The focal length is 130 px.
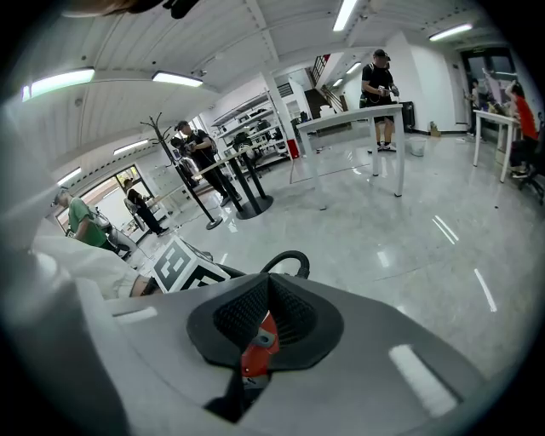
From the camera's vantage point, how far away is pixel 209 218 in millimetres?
1694

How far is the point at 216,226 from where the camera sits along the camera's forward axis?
1.66m

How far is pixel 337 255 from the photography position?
708 mm

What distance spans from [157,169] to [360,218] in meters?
6.21

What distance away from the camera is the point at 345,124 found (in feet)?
13.08

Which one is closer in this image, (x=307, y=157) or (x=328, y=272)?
(x=328, y=272)

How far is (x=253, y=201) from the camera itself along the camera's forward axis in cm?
140.5

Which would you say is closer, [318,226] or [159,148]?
[318,226]

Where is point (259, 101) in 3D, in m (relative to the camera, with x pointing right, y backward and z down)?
(-0.330, -2.618, -2.893)

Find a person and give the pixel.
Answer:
(379, 77)

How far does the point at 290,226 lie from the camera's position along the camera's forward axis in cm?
110.1

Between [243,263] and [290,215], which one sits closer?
[243,263]

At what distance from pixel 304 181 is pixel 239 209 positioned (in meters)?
0.98

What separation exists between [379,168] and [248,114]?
3.35 m

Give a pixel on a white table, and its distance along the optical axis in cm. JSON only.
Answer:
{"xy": [349, 116], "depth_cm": 61.3}

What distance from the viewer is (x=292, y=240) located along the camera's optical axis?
3.139 feet

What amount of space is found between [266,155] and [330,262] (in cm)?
400.5

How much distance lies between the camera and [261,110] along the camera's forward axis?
2.69 m

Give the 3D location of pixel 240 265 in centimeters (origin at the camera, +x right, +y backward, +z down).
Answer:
(-24.6, -94.8, 38.0)
